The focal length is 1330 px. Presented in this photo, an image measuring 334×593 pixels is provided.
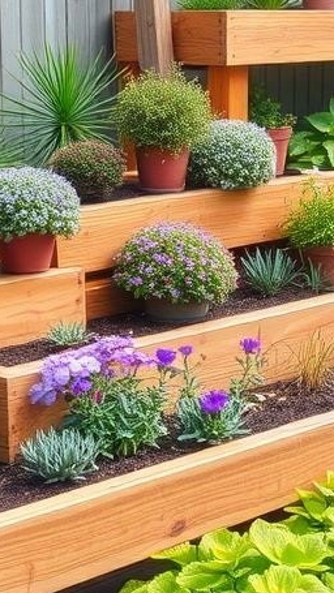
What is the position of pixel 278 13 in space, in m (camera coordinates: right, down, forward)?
(0.35, -0.88, 4.15)

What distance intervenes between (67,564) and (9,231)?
0.90 metres

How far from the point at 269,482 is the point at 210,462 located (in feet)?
0.84

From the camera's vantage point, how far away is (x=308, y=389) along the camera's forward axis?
3.68 meters

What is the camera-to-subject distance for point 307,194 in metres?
4.21

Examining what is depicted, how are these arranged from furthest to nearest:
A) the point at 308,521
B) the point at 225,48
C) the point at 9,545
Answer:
the point at 225,48
the point at 308,521
the point at 9,545

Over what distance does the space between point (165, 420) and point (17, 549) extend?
0.82 metres

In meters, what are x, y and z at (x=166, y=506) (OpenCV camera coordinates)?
(0.00, 0.46, 2.93)

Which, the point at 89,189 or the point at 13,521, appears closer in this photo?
the point at 13,521

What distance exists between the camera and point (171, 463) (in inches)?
118

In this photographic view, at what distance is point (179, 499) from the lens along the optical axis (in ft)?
9.72

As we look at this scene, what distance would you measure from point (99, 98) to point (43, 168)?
0.63 m

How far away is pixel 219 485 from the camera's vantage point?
3.06 m

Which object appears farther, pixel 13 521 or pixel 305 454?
pixel 305 454

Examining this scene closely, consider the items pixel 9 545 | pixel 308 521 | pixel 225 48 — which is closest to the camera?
pixel 9 545

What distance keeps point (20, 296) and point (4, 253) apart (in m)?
0.12

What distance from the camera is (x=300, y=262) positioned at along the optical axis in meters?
4.24

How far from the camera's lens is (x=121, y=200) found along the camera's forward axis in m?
3.79

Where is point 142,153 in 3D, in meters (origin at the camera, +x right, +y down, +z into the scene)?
(-0.07, -0.42, 3.88)

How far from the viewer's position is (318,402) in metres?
3.57

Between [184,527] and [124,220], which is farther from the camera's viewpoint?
[124,220]

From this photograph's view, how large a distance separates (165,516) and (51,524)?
14.1 inches

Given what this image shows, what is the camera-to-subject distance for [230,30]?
400 centimetres
